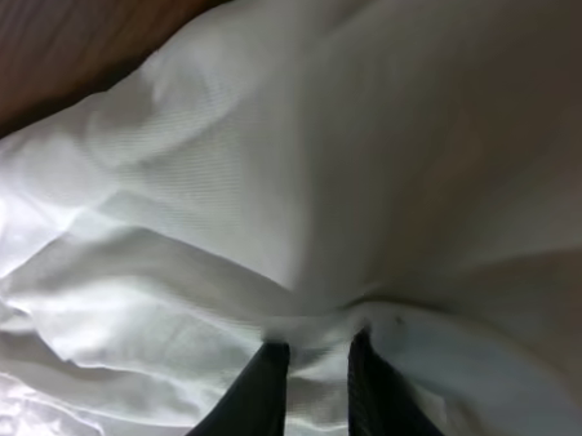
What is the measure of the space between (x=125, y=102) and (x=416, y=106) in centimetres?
7.0

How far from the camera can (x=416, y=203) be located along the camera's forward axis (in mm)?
78

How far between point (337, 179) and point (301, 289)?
30mm

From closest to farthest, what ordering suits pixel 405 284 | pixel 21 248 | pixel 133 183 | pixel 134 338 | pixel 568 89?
pixel 568 89 → pixel 405 284 → pixel 133 183 → pixel 134 338 → pixel 21 248

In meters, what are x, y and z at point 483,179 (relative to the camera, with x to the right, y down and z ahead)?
(0.034, -0.007, 0.071)

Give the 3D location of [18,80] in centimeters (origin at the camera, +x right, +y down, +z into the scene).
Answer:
(-7.9, -4.0, 12.6)

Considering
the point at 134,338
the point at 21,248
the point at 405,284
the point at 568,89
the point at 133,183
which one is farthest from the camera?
the point at 21,248

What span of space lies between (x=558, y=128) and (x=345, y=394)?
7.5cm

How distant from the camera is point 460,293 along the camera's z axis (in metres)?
0.08

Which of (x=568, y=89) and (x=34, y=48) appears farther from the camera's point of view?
(x=34, y=48)

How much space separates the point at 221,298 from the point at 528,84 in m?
0.09

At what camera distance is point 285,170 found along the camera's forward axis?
88 millimetres

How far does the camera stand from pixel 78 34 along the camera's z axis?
0.10m

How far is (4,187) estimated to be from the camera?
0.14 m

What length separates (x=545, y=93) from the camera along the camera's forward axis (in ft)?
0.20

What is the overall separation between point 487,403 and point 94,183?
112 mm

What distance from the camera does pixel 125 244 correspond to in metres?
0.13

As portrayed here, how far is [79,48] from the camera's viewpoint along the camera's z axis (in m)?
0.11

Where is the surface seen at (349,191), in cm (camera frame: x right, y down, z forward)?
(1.2, -0.5, 8.3)

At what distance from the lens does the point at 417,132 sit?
7.3 cm

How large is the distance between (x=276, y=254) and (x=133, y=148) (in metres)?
0.04

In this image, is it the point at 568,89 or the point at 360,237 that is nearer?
the point at 568,89

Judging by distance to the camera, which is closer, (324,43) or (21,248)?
(324,43)
